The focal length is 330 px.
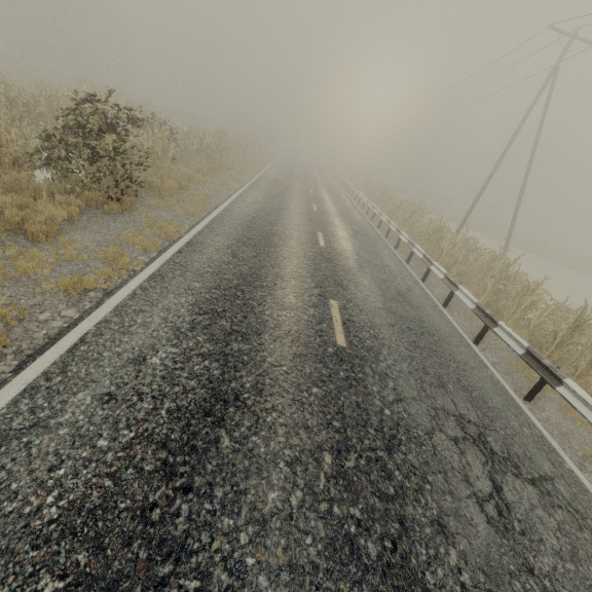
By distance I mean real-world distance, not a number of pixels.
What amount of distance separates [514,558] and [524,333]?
749 cm

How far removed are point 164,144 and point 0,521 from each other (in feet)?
42.4

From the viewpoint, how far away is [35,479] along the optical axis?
245cm

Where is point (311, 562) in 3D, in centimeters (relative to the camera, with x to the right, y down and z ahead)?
(12, 209, 250)

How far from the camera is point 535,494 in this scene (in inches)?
159

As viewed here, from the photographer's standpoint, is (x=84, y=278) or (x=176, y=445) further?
(x=84, y=278)

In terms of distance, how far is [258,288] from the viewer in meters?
6.58

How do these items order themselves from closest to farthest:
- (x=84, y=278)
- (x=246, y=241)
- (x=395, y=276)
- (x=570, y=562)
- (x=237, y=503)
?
(x=237, y=503)
(x=570, y=562)
(x=84, y=278)
(x=246, y=241)
(x=395, y=276)

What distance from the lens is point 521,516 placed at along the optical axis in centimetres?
363

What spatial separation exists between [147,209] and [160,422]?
7.83 metres

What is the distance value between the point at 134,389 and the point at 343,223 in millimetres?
13659

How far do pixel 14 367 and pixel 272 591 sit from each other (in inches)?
132

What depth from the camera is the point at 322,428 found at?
379cm

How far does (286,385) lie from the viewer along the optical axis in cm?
424

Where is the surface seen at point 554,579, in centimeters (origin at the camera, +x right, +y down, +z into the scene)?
(247, 271, 308)

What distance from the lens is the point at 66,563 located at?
2.07 metres

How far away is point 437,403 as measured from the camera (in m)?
5.03

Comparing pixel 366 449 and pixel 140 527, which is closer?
pixel 140 527

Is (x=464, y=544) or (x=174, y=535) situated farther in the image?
(x=464, y=544)

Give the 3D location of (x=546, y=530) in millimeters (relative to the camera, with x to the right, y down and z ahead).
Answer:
(2761, 2595, 3580)

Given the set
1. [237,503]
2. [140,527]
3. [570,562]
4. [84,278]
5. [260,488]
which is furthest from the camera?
[84,278]
